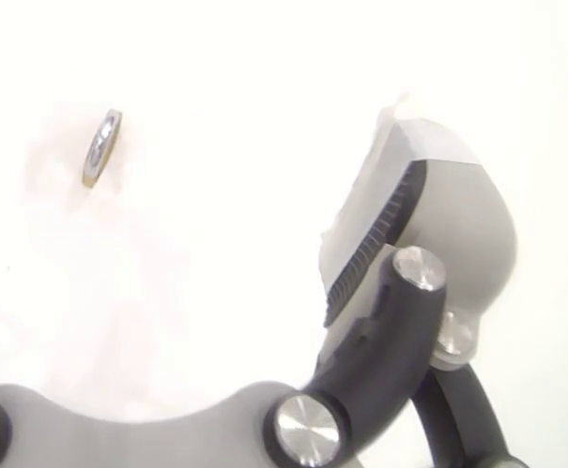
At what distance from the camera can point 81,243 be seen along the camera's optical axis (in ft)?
0.856

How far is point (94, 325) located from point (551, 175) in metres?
0.337

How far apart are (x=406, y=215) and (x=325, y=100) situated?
0.235m

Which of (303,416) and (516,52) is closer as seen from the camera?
(303,416)

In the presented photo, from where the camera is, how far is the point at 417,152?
0.098m

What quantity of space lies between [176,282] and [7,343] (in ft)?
0.344

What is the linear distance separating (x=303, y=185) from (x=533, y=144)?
0.592 ft

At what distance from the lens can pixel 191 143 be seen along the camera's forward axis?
0.924 ft

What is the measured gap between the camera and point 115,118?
0.254 m

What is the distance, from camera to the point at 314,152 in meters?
0.313

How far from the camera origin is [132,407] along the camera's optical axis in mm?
279

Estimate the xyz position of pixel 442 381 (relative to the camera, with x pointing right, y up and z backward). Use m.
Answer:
(0.027, -0.025, -0.095)

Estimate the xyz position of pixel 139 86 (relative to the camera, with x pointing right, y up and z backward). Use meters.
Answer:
(-0.088, 0.090, -0.266)

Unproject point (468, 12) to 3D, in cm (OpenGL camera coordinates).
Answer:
(13.9, 16.3, -35.1)

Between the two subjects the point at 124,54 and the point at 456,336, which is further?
the point at 124,54

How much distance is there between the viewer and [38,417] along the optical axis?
2.41 inches

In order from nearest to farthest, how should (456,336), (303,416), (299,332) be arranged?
1. (303,416)
2. (456,336)
3. (299,332)

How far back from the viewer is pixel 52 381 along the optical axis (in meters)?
0.261

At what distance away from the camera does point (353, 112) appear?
0.321 metres

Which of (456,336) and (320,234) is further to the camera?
(320,234)

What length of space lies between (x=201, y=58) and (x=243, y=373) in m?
0.200

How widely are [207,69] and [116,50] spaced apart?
6.1 centimetres

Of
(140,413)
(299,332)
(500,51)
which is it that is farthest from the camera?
(500,51)
